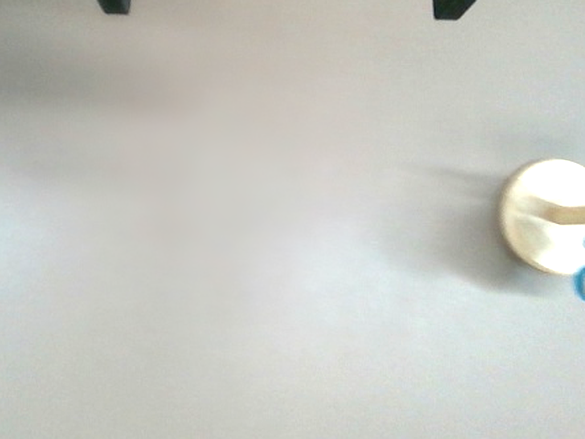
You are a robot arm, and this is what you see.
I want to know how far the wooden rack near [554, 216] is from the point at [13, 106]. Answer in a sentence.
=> The Euclidean distance from the wooden rack near [554, 216] to the point at [13, 106] measures 61.2cm.
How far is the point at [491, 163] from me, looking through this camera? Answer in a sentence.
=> Along the camera's viewing axis, the point at [491, 163] is 61.2cm out.
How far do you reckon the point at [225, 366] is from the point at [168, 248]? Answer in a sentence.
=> A straight line from the point at [225, 366] to the point at [168, 248] would be 13.9cm long.
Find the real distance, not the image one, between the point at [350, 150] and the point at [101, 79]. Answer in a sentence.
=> The distance from the point at [350, 150] to the point at [101, 79] is 29.0cm.
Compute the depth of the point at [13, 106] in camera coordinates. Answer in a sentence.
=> The distance from the camera to the point at [13, 106] is 52.6cm.
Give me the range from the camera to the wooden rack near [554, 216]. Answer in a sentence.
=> The distance from the camera to the wooden rack near [554, 216] is 60.1cm.
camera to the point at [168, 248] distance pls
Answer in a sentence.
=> The z-distance from the camera to the point at [168, 248] is 54.9cm.
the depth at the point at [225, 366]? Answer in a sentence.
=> Seen from the camera, the point at [225, 366] lies at a depth of 55.5cm.
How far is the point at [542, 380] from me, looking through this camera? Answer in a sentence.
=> In this image, the depth of the point at [542, 380] is roughly 61.1cm.
